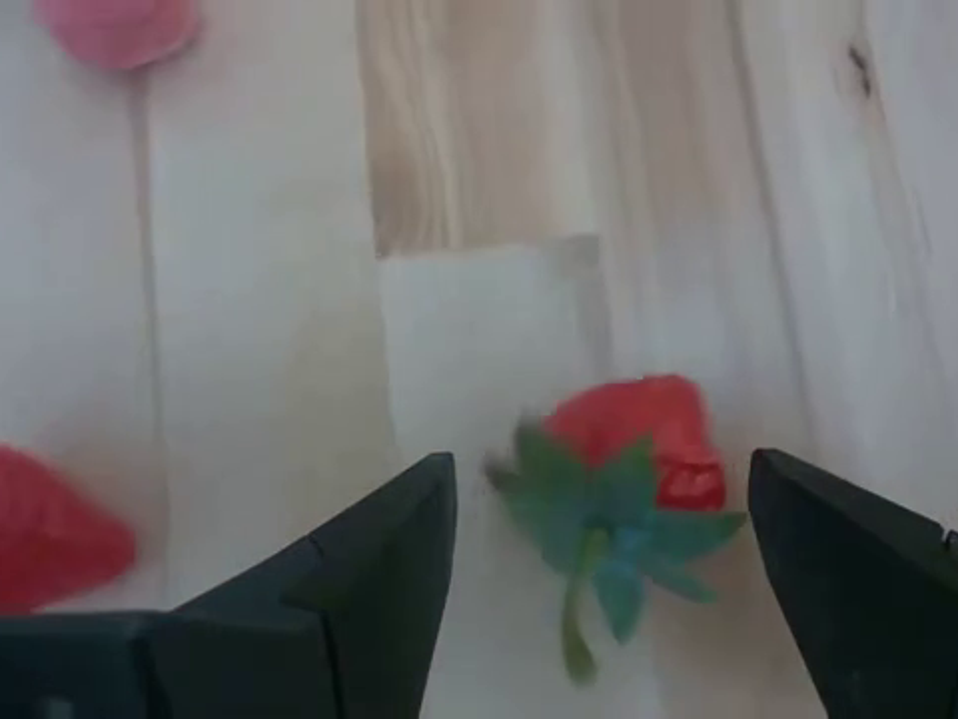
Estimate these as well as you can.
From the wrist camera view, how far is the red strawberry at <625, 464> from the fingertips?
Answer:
0.004 metres
